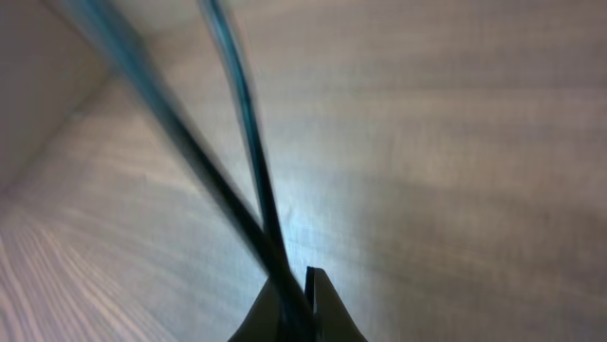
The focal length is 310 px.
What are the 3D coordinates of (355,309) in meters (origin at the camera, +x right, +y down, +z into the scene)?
(0.037, 0.092, 0.204)

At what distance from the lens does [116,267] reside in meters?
0.341

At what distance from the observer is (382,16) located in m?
0.372

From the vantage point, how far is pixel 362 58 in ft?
1.133

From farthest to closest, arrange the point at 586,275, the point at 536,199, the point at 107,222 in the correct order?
the point at 107,222, the point at 536,199, the point at 586,275

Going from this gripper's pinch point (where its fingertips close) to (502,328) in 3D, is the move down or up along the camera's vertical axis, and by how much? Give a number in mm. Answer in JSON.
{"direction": "down", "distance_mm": 50}

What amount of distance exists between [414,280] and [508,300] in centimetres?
5.1

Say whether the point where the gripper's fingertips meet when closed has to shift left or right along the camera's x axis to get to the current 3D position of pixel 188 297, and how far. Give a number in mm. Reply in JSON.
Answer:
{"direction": "left", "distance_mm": 99}

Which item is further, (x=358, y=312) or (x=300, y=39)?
(x=300, y=39)

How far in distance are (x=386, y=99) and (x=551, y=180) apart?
0.483ft

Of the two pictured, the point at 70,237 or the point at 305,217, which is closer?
the point at 305,217

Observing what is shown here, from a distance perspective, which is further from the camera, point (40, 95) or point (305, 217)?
point (40, 95)

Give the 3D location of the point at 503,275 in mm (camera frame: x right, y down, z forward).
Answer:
(118, 61, 177)

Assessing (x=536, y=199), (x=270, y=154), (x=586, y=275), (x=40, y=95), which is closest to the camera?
(x=586, y=275)

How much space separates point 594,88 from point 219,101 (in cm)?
39.3

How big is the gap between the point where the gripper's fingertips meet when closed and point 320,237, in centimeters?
15.3

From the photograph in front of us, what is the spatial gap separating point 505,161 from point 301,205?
159mm

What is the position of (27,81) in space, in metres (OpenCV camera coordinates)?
(-0.597, -0.195, 0.668)

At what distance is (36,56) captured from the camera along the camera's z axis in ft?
2.211

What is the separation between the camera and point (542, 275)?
0.169 meters

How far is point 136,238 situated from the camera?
1.157ft

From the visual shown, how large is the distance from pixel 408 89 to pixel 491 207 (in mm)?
136

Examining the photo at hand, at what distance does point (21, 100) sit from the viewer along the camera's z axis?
0.661 metres

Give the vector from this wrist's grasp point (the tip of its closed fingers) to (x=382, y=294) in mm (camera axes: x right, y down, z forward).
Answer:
(54, 47, 106)

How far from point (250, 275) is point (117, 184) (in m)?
0.298

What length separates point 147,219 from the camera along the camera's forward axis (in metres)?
0.362

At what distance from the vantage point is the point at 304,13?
46.7 cm
